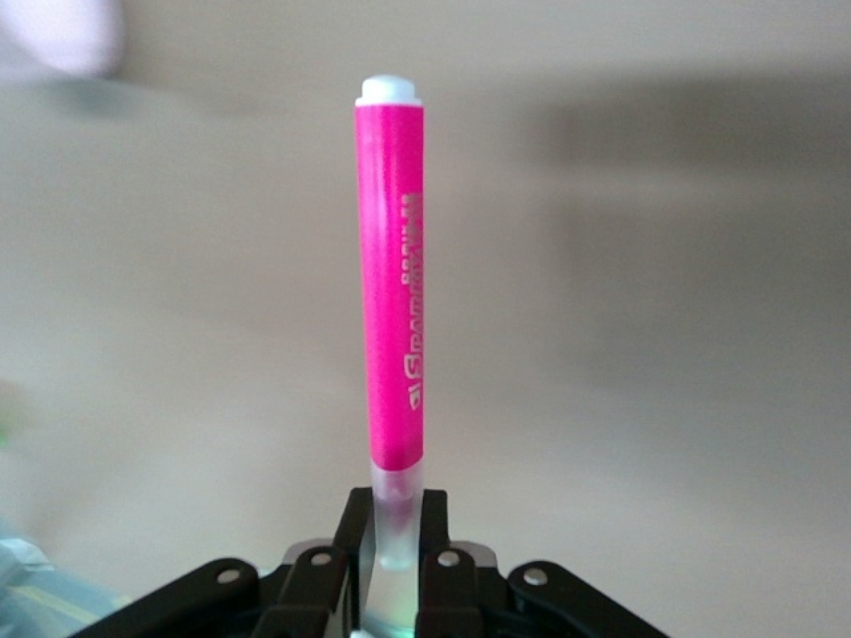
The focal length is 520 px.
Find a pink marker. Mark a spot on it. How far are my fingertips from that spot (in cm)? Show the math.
Where the fingertips would meet: pixel (397, 519), depth ≈ 16.4 cm
Pink marker: pixel (388, 109), depth ≈ 9.9 cm
Forward = object depth − fingertip depth = 9.9 − 16.4 = -6.5 cm
Right of the fingertips ≈ 0.2 cm
Down from the fingertips ≈ -10.4 cm
Distance = √(forward² + right² + down²) = √((-6.5)² + 0.2² + (-10.4)²) = 12.3 cm
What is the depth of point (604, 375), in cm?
27.0
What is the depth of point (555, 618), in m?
0.097
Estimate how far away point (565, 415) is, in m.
0.293
